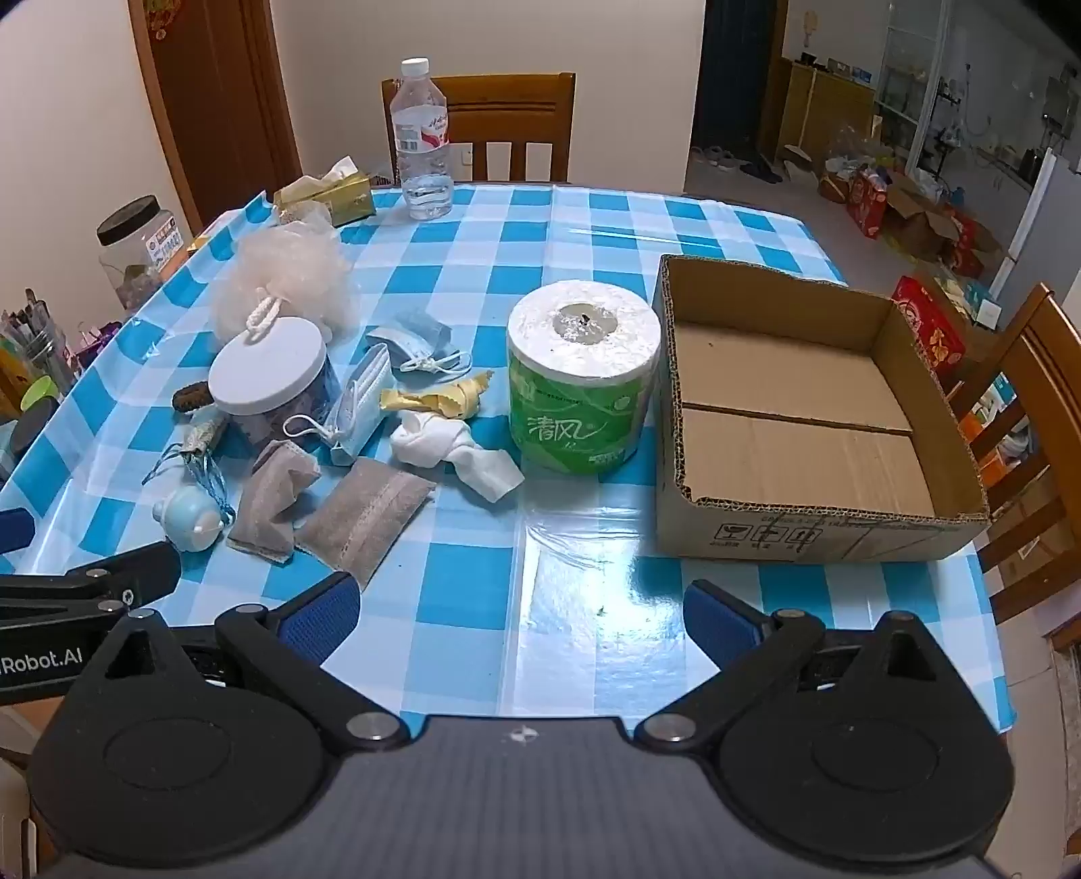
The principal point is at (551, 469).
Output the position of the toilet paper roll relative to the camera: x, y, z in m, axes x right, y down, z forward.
(0.035, -0.074, 0.299)

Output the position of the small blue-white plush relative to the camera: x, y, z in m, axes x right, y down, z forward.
(-0.235, 0.037, 0.295)

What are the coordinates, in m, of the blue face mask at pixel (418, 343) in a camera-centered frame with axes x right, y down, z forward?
(-0.090, -0.102, 0.409)

